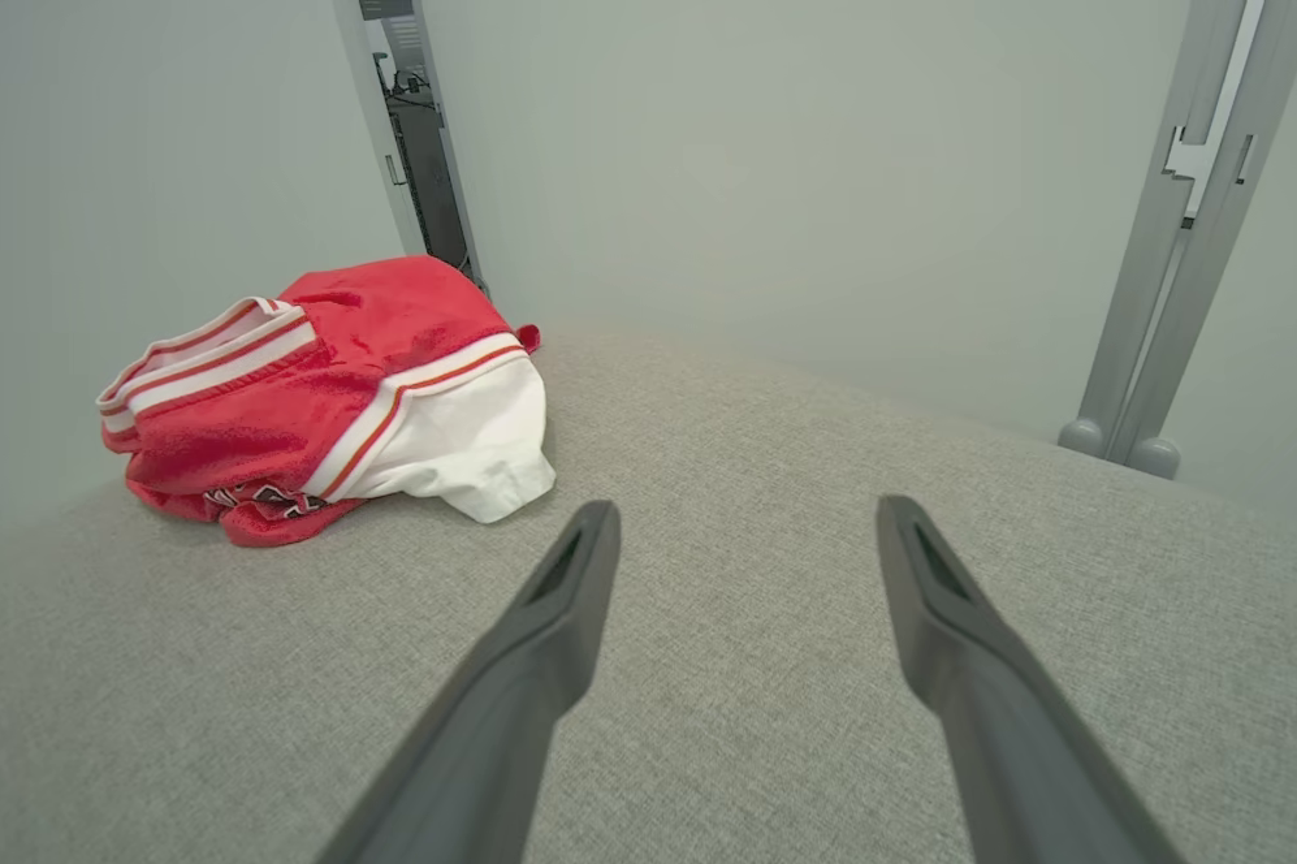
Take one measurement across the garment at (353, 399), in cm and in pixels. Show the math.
Physical span ≈ 22.8 cm
Endpoints: (102, 428), (541, 379)
Span in the image = √((541 - 102)² + (428 - 379)²) = 442 px
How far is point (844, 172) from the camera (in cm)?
66.6
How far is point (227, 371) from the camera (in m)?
0.293
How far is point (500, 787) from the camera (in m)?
0.063
